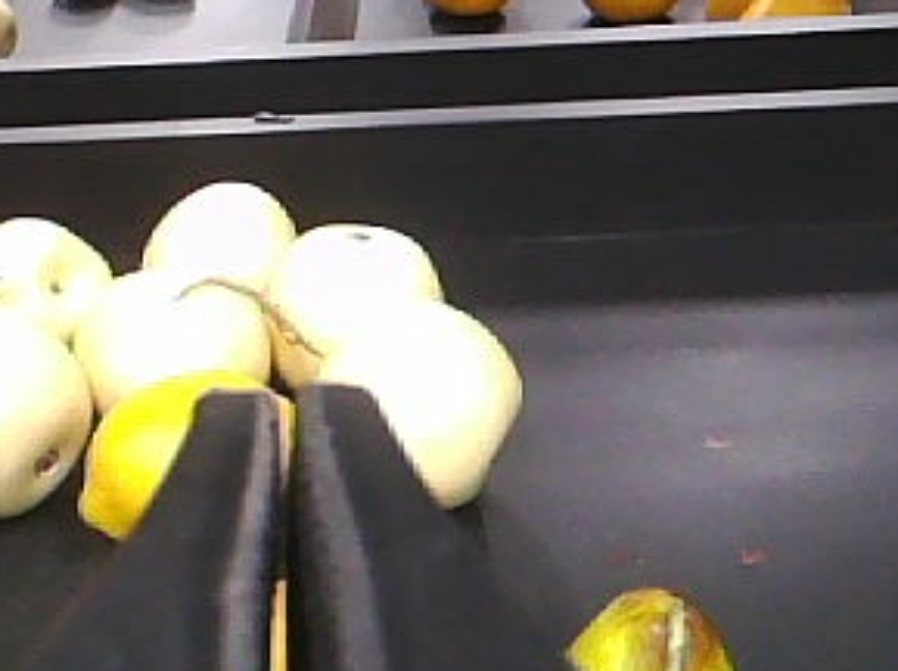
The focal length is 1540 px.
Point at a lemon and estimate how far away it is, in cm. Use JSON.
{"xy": [138, 442], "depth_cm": 56.5}
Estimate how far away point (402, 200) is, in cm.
82.6
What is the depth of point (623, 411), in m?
0.665
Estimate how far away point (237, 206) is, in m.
0.722
